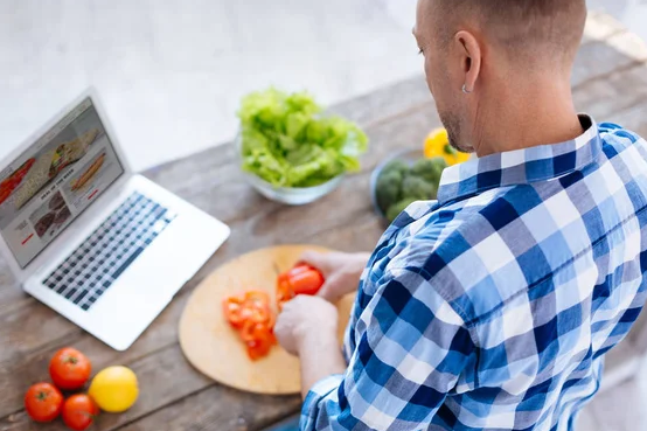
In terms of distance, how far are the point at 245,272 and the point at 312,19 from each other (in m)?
2.16

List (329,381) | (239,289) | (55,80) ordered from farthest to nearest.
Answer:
(55,80), (239,289), (329,381)

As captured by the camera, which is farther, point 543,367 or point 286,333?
point 286,333

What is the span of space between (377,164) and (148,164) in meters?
1.33

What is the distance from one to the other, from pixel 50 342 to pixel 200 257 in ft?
1.11

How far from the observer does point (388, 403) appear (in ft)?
2.97

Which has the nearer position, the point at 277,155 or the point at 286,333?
the point at 286,333

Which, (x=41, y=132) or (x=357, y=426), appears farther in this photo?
(x=41, y=132)

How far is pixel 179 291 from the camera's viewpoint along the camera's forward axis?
145cm

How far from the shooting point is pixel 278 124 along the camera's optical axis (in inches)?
63.7

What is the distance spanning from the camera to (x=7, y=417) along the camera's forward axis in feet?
4.09

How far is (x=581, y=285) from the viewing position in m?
0.87

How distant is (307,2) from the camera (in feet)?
11.3

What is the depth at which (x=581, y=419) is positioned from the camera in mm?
2166

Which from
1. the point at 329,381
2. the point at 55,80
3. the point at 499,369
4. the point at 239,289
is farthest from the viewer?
the point at 55,80

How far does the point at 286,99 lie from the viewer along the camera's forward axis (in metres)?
1.63

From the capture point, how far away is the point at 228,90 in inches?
119

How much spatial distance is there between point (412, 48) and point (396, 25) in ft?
0.53

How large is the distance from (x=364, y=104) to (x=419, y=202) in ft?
2.78

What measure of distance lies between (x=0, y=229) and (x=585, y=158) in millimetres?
1032

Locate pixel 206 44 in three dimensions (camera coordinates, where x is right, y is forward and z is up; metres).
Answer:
(-0.54, 3.19, 0.78)

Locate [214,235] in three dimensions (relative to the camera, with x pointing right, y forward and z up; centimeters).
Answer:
(-24, 152, -4)

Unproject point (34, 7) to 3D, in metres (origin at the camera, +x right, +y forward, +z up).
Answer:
(-1.36, 3.26, 0.97)
